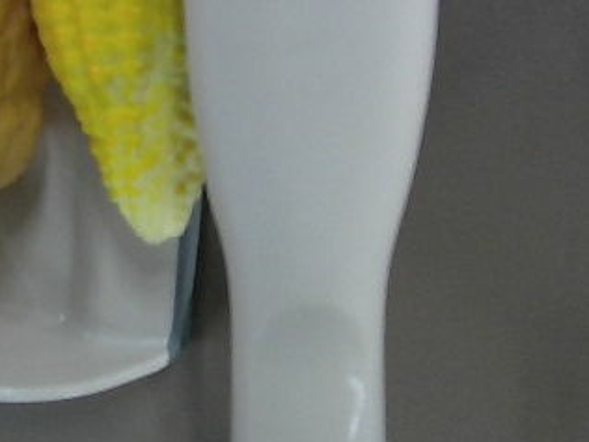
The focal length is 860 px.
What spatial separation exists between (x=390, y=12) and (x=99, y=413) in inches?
5.20

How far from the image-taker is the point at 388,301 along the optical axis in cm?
18.9

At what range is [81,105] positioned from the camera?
0.148 metres

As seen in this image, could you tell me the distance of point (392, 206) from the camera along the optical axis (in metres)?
0.120

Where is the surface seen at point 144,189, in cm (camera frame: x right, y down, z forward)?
(-2.7, -0.6, 15.3)

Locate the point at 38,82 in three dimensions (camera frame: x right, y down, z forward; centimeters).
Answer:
(-5.1, -2.7, 16.7)

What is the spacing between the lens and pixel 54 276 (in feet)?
0.659

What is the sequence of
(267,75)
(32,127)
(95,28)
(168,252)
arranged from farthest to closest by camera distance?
1. (168,252)
2. (32,127)
3. (95,28)
4. (267,75)

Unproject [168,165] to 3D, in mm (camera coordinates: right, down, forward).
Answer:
(-22, -10, 152)

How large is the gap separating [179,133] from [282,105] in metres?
0.040

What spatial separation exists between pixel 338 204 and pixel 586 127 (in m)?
0.081

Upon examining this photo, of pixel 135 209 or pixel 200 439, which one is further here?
pixel 200 439

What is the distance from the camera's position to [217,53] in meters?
0.115

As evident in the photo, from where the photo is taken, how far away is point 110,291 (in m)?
0.198

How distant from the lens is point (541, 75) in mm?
177

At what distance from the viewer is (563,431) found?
185 mm

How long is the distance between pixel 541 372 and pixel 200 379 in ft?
0.245

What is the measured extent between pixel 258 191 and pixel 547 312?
8.9 centimetres

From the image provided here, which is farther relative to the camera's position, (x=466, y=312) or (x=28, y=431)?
(x=28, y=431)

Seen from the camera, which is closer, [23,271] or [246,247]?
[246,247]

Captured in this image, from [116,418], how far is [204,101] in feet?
0.367

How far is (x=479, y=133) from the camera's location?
180mm

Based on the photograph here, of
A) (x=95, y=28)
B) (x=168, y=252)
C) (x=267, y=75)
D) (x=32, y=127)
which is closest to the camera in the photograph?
(x=267, y=75)
